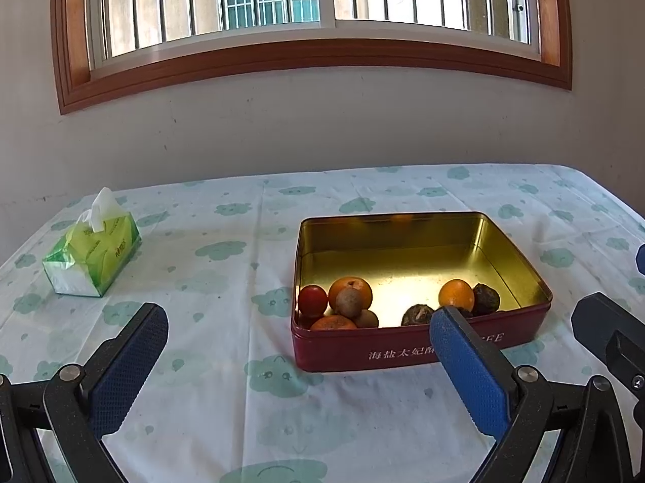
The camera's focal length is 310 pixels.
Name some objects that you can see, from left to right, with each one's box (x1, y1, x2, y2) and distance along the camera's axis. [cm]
green tissue pack: [43, 188, 141, 297]; 32.5 cm
red metal tin box: [291, 212, 552, 372]; 36.4 cm
red tomato: [298, 285, 328, 318]; 28.2 cm
orange fruit: [310, 315, 357, 331]; 24.5 cm
orange fruit: [328, 276, 373, 311]; 28.5 cm
brown round fruit: [335, 287, 364, 320]; 25.3 cm
brown round fruit: [354, 310, 379, 329]; 25.7 cm
brown round fruit: [401, 304, 434, 326]; 25.0 cm
orange fruit: [438, 279, 475, 312]; 26.2 cm
brown round fruit: [473, 283, 500, 316]; 25.7 cm

